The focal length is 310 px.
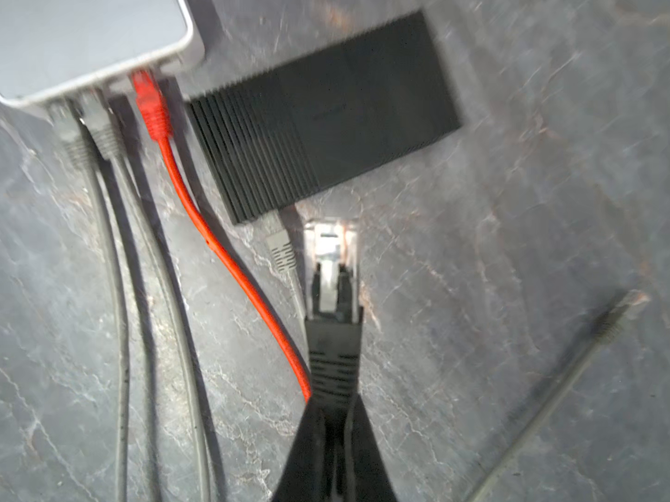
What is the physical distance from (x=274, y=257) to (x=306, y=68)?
100 millimetres

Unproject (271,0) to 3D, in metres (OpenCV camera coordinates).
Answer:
(-0.039, -0.143, 0.182)

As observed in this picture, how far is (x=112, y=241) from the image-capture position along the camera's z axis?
0.566ft

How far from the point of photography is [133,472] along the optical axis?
0.643 ft

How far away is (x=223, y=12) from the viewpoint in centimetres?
17.9

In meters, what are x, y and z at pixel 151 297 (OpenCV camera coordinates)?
(-0.111, 0.026, 0.188)

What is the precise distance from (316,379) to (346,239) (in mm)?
35

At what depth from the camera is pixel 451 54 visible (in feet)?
0.65

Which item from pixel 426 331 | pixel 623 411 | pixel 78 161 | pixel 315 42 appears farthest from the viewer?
pixel 623 411

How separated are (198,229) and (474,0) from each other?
0.22 meters

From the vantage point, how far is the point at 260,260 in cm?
19.5

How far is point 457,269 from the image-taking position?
0.21 meters

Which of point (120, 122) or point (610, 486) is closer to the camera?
point (120, 122)

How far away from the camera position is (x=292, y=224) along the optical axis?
19.5 cm

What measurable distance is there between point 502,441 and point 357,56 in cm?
25.5

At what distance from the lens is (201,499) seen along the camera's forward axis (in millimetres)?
189

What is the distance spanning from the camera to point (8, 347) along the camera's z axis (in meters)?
0.18

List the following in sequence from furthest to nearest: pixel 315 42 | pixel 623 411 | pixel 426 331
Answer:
pixel 623 411, pixel 426 331, pixel 315 42

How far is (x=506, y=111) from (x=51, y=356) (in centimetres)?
31.7

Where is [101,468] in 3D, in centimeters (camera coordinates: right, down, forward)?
(-14.1, 12.3, 19.3)

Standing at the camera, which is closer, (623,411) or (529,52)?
(529,52)

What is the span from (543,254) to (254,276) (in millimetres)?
196

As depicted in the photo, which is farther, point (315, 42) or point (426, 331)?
point (426, 331)
